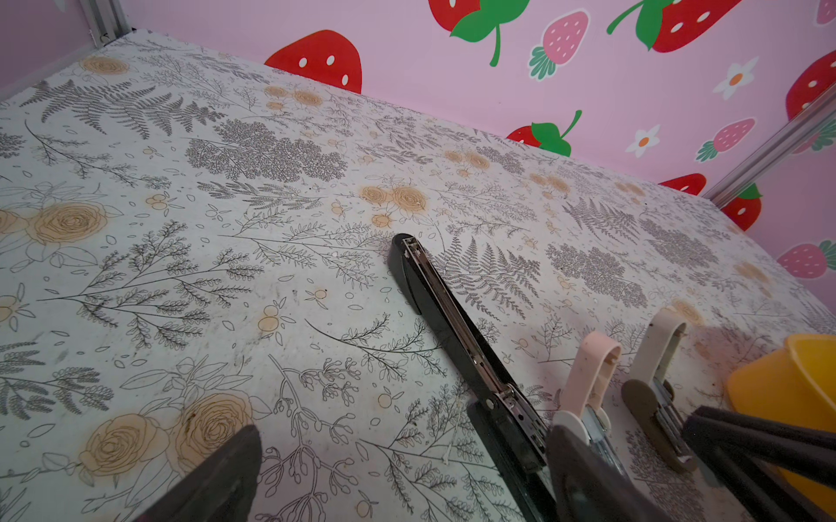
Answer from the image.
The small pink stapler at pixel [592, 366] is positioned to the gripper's right.
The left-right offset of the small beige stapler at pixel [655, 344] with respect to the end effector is 196 mm right.
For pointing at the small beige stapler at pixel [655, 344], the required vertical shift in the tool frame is down.
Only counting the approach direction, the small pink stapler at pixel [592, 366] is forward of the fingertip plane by 75 mm.
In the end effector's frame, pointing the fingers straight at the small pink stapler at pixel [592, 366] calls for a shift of 117 mm right and 41 mm down.
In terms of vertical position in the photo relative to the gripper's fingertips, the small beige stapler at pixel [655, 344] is further up.
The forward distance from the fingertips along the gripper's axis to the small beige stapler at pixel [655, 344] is 115 mm.
